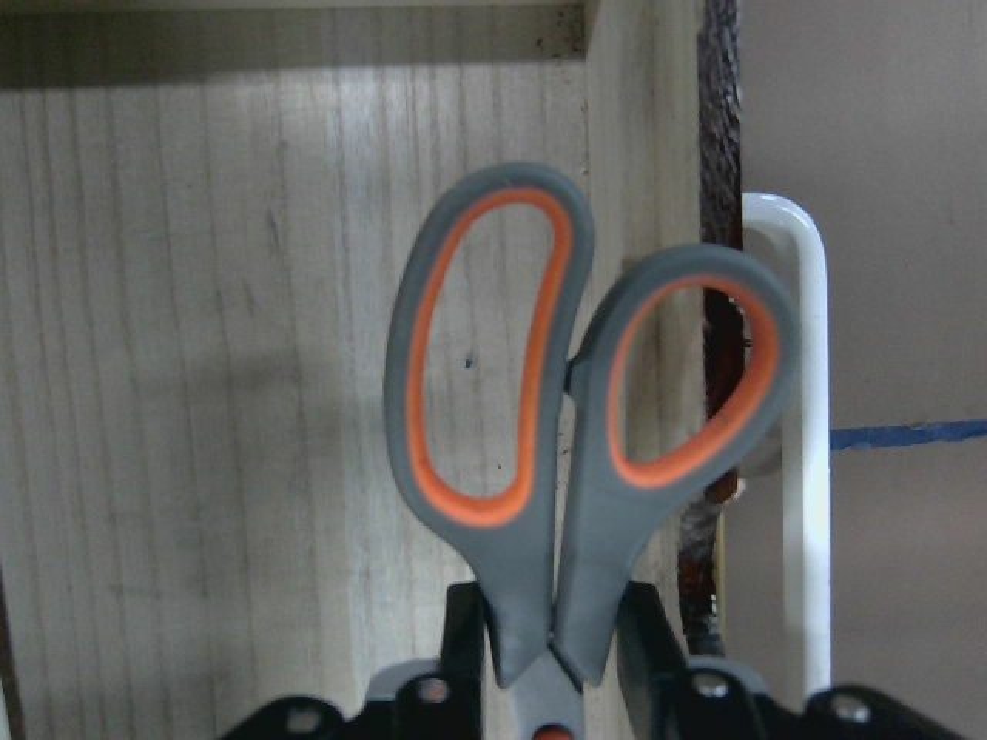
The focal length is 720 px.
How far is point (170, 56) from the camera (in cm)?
20.0
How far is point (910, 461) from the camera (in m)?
0.337
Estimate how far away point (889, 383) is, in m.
0.334
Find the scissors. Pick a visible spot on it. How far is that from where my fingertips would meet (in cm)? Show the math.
Where the fingertips would meet: at (549, 628), depth ≈ 16.0 cm
Scissors: at (549, 628), depth ≈ 14.5 cm
Ahead = object depth - fingertip depth = 14.5 - 16.0 = -1.5 cm
Right of the fingertips ≈ -0.1 cm
Down from the fingertips ≈ -0.5 cm
Distance = √(ahead² + right² + down²) = √((-1.5)² + (-0.1)² + (-0.5)²) = 1.6 cm
